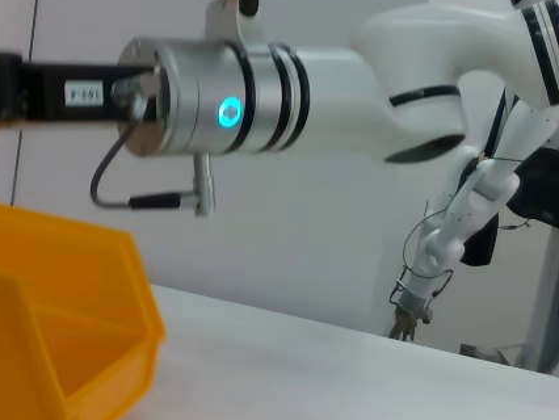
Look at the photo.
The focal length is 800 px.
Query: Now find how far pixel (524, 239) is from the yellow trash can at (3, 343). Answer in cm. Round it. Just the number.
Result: 223
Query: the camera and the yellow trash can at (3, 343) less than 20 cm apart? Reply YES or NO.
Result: NO
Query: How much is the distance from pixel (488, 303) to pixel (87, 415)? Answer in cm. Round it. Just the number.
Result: 223
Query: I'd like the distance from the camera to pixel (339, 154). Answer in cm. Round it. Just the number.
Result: 81
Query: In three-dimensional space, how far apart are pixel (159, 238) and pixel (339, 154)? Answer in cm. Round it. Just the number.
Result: 21
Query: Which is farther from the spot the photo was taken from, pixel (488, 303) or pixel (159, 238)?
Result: pixel (488, 303)
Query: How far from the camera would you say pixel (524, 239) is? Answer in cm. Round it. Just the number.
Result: 245
